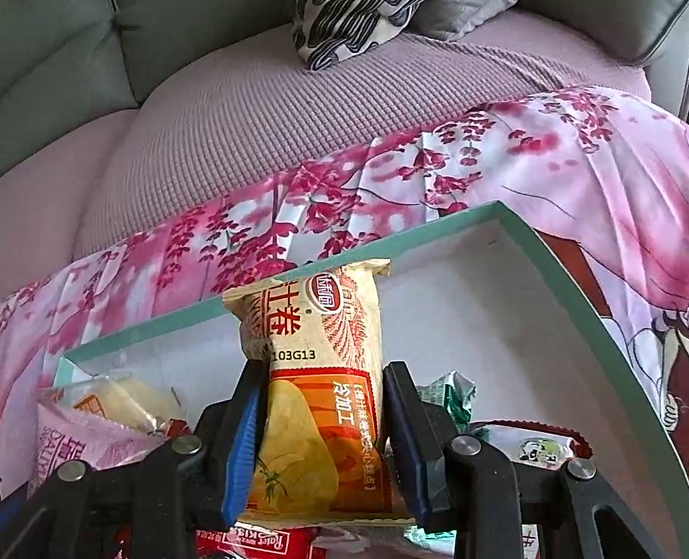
1. How far off is point (x=507, y=462) from whoever took this picture in mm? Roughly is fine. Say it as you would aloud.
seventy-one millimetres
2. How far off is point (x=239, y=402) from whoever took this picture in mm? Roughly is fine. Say it as you would aloud.
ninety-two millimetres
3. How far off is point (x=363, y=35) from whoever took this picture in mm? Roughly is fine. Say it as you would aloud.
four hundred two millimetres
4. How far off is point (x=246, y=117) from whoever took this picture in mm? Roughly is fine. Say it as you would aloud.
three hundred ninety-five millimetres
5. How far off is point (x=555, y=288) from whoever took this picture in mm? Roughly is fine. Say it as you would aloud.
one hundred seventy-four millimetres
6. How far off is point (x=64, y=146) from whoever took this picture in mm? Roughly is fine. Say it as you would aloud.
six hundred thirty-three millimetres
